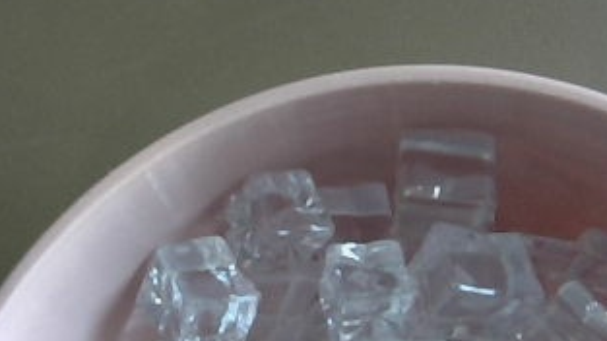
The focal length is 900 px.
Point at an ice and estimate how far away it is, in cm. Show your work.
Position in the image: (198, 299)
Edges: (160, 324), (242, 276)
Apparent span = √((242 - 160)² + (324 - 276)²) = 95 px
Actual span ≈ 2.3 cm
Depth = focal length · actual span / apparent span = 900 · 2.3 / 95 = 21.8 cm
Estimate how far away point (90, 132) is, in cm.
28.2
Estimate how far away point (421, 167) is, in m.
0.215
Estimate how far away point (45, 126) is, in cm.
28.3
